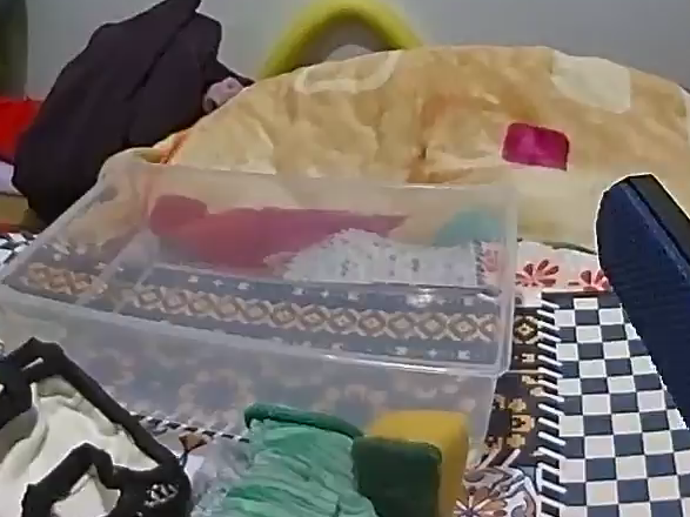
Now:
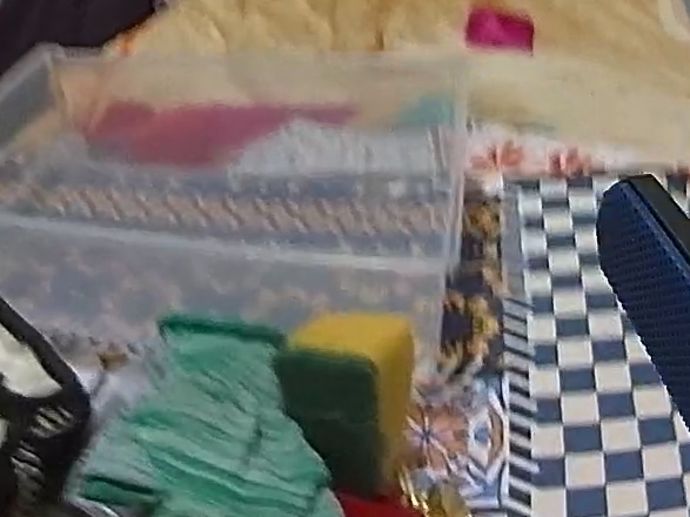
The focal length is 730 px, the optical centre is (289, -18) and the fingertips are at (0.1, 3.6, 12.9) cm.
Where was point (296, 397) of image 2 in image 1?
[367, 479]
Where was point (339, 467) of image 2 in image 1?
out of view
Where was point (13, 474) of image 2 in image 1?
out of view
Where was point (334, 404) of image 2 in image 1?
[399, 484]
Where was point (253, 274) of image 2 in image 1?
[318, 372]
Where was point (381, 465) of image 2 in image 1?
out of view
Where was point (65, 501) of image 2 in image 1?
out of view
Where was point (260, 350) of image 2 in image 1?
[338, 440]
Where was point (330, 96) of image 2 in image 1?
[377, 206]
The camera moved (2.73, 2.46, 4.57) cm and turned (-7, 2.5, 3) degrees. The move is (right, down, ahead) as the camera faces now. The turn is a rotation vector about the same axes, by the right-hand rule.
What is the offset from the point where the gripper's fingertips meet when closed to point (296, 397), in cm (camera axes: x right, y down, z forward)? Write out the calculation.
Same point in image 1: (367, 479)
Lens distortion: too large to triangulate
Depth ≈ 20.8 cm
Right of the camera ≈ 0.2 cm
Down from the camera ≈ 13.4 cm
Offset = (right, down, depth) - fingertips = (0.2, 13.4, 20.8) - (0.1, 3.6, 12.9) = (0.1, 9.8, 7.9) cm
Would closing now pinch that exact spot? no
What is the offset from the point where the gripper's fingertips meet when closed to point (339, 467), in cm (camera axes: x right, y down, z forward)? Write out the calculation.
Same point in image 1: out of view, so can't triangulate
Depth ≈ 20.1 cm
Right of the camera ≈ 1.6 cm
Down from the camera ≈ 16.0 cm
Offset = (right, down, depth) - fingertips = (1.6, 16.0, 20.1) - (0.1, 3.6, 12.9) = (1.5, 12.4, 7.2) cm
Would closing now pinch that exact spot? no
